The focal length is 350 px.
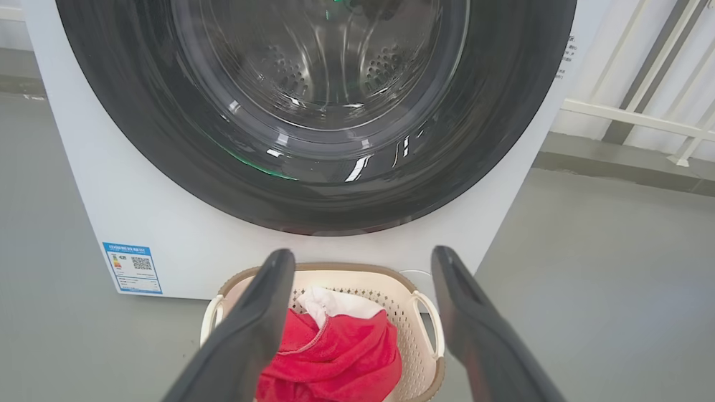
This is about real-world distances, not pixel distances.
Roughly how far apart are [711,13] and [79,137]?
6.472ft

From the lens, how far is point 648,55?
4.571 feet

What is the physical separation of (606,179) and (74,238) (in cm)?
185.9

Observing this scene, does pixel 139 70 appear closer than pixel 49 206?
Yes

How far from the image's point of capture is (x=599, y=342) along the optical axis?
2.338 feet

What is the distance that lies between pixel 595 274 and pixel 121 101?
109.3 centimetres

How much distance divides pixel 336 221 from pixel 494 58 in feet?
0.88

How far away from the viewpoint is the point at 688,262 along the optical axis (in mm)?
1026

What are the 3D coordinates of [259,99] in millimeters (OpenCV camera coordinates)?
(-123, -128, 456)

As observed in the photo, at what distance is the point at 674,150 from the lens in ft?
5.16

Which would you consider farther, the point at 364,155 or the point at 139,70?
the point at 364,155

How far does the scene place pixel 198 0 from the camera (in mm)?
397

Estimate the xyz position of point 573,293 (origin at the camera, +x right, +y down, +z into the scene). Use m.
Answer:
(0.541, 0.231, 0.833)

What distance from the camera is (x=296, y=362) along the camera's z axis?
0.46 metres

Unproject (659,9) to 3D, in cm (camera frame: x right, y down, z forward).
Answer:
(115.6, -73.7, 130.2)

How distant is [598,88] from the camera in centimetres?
145.2

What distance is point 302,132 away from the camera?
48.0 cm

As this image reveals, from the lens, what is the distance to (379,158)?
1.514 ft

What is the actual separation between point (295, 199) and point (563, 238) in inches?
36.21

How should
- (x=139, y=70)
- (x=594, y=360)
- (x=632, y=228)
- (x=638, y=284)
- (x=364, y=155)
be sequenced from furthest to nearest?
(x=632, y=228), (x=638, y=284), (x=594, y=360), (x=364, y=155), (x=139, y=70)

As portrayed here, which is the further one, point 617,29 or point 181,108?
point 617,29

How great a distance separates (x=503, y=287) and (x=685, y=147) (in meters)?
1.38

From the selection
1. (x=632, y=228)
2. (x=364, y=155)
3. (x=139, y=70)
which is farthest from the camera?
(x=632, y=228)
